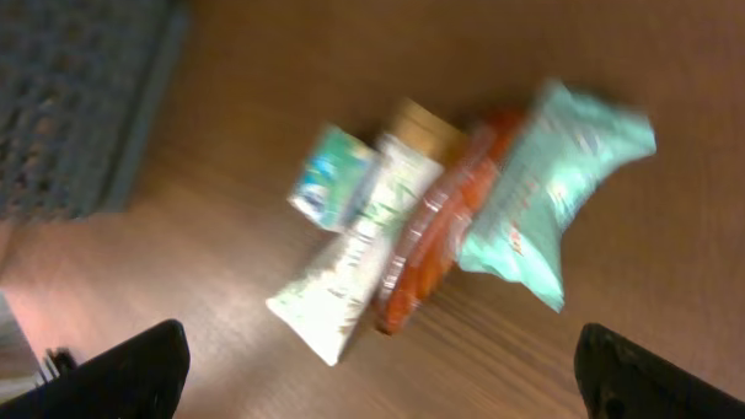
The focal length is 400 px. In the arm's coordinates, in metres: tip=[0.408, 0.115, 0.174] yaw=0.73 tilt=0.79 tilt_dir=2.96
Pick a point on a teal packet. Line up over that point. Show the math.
Teal packet: at (550, 198)
Going straight down, the gripper lands at: (536, 293)
Offset right in the image: about 0.020 m
Offset up in the image: about 0.053 m
Image right, in the arm's axes = (cos(yaw), sin(yaw)) = (cos(0.73), sin(0.73)) = (0.745, 0.667)
Image up, in the arm's axes = (-sin(yaw), cos(yaw)) = (-0.667, 0.745)
Move = offset right * image right + offset up * image up = 0.020 * (0.745, 0.667) + 0.053 * (-0.667, 0.745) = (-0.020, 0.053) m
New position = tip + move = (0.408, 0.115) + (-0.020, 0.053) = (0.388, 0.168) m
Length of the move = sqrt((-0.020)^2 + 0.053^2) = 0.057 m
Lined up before the move (within 0.02 m)? 0.057 >= 0.02, so no
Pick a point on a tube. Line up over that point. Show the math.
Tube: at (358, 266)
Going straight down, the gripper lands at: (536, 293)
Offset right in the image: about -0.114 m
Offset up in the image: about 0.017 m
Image right, in the arm's axes = (cos(yaw), sin(yaw)) = (cos(0.73), sin(0.73)) = (0.745, 0.667)
Image up, in the arm's axes = (-sin(yaw), cos(yaw)) = (-0.667, 0.745)
Move = offset right * image right + offset up * image up = -0.114 * (0.745, 0.667) + 0.017 * (-0.667, 0.745) = (-0.096, -0.063) m
New position = tip + move = (0.408, 0.115) + (-0.096, -0.063) = (0.312, 0.052) m
Length of the move = sqrt((-0.096)^2 + (-0.063)^2) = 0.115 m
Lined up before the move (within 0.02 m)? 0.115 >= 0.02, so no
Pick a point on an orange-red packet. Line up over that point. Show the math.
Orange-red packet: at (439, 234)
Going straight down, the gripper lands at: (536, 293)
Offset right in the image: about -0.052 m
Offset up in the image: about 0.039 m
Image right, in the arm's axes = (cos(yaw), sin(yaw)) = (cos(0.73), sin(0.73)) = (0.745, 0.667)
Image up, in the arm's axes = (-sin(yaw), cos(yaw)) = (-0.667, 0.745)
Move = offset right * image right + offset up * image up = -0.052 * (0.745, 0.667) + 0.039 * (-0.667, 0.745) = (-0.065, -0.006) m
New position = tip + move = (0.408, 0.115) + (-0.065, -0.006) = (0.343, 0.109) m
Length of the move = sqrt((-0.065)^2 + (-0.006)^2) = 0.065 m
Lined up before the move (within 0.02 m)? 0.065 >= 0.02, so no
